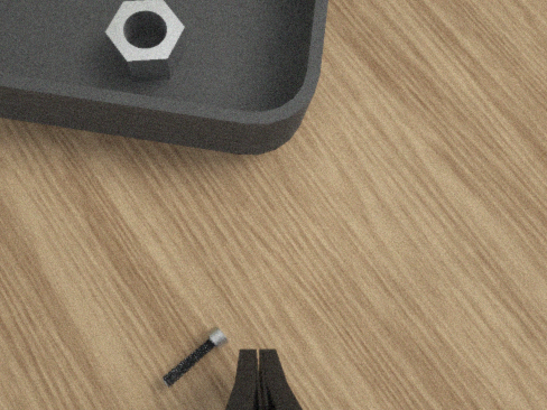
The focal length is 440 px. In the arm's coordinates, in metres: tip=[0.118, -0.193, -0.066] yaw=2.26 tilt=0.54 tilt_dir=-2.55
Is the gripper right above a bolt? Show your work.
Bolt: pixel (195, 356)
Spot straight below the gripper: (253, 369)
Gap right in the image ≈ -0.026 m
Gap up in the image ≈ 0.006 m
Image right, in the arm's axes = (cos(yaw), sin(yaw)) = (cos(2.26), sin(2.26)) = (-0.636, 0.772)
Image up, in the arm's axes = (-sin(yaw), cos(yaw)) = (-0.772, -0.636)
Move = gap right × image right + gap up × image up = -0.026 × (-0.636, 0.772) + 0.006 × (-0.772, -0.636) = (0.012, -0.024) m
Goal = tip + move = (0.118, -0.193) + (0.012, -0.024) = (0.130, -0.217) m
Length of the move = √(0.012² + (-0.024)²) = 0.027 m
Lined up (within 0.02 m)? 0.027 ≥ 0.02, so no
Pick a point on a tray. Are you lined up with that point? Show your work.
Tray: pixel (73, 47)
Spot straight below the gripper: (253, 369)
Gap right in the image ≈ -0.090 m
Gap up in the image ≈ 0.156 m
Image right, in the arm's axes = (cos(yaw), sin(yaw)) = (cos(2.26), sin(2.26)) = (-0.636, 0.772)
Image up, in the arm's axes = (-sin(yaw), cos(yaw)) = (-0.772, -0.636)
Move = gap right × image right + gap up × image up = -0.090 × (-0.636, 0.772) + 0.156 × (-0.772, -0.636) = (-0.063, -0.169) m
Goal = tip + move = (0.118, -0.193) + (-0.063, -0.169) = (0.055, -0.362) m
Length of the move = √((-0.063)² + (-0.169)²) = 0.180 m
Lined up (within 0.02 m)? 0.180 ≥ 0.02, so no
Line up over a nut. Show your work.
Nut: pixel (141, 25)
Spot straight below the gripper: (253, 369)
Gap right in the image ≈ -0.056 m
Gap up in the image ≈ 0.164 m
Image right, in the arm's axes = (cos(yaw), sin(yaw)) = (cos(2.26), sin(2.26)) = (-0.636, 0.772)
Image up, in the arm's axes = (-sin(yaw), cos(yaw)) = (-0.772, -0.636)
Move = gap right × image right + gap up × image up = -0.056 × (-0.636, 0.772) + 0.164 × (-0.772, -0.636) = (-0.091, -0.148) m
Goal = tip + move = (0.118, -0.193) + (-0.091, -0.148) = (0.027, -0.341) m
Length of the move = √((-0.091)² + (-0.148)²) = 0.174 m
Lined up already (within 0.02 m)? 0.174 ≥ 0.02, so no
